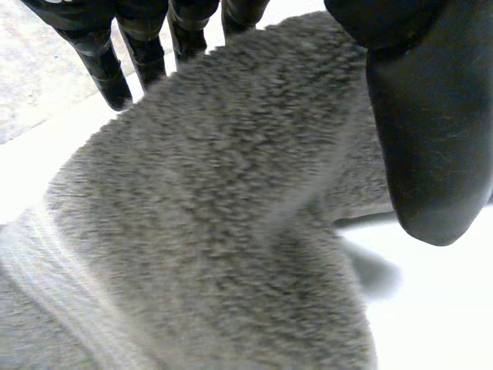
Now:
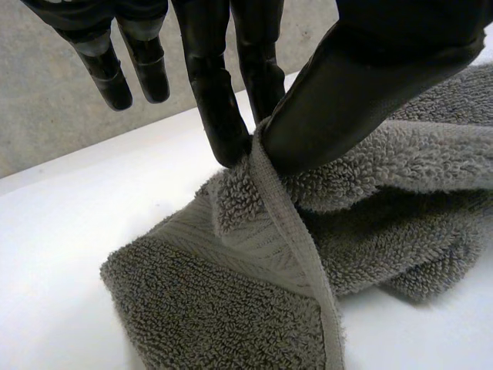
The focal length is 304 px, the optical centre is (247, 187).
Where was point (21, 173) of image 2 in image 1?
out of view
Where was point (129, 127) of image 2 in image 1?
[3, 139]
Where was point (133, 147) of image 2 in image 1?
[10, 159]
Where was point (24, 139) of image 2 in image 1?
out of view
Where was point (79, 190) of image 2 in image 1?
out of view
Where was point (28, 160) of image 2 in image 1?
out of view
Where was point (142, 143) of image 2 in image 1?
[21, 153]
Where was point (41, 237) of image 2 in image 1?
out of view
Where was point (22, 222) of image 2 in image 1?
out of view
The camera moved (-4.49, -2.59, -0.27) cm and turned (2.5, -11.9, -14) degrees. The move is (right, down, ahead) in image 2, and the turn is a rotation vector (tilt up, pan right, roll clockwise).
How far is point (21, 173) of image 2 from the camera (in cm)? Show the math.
In image 1: out of view, so can't triangulate
Depth: about 56.7 cm
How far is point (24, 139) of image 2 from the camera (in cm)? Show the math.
In image 1: out of view, so can't triangulate
Depth: about 56.1 cm
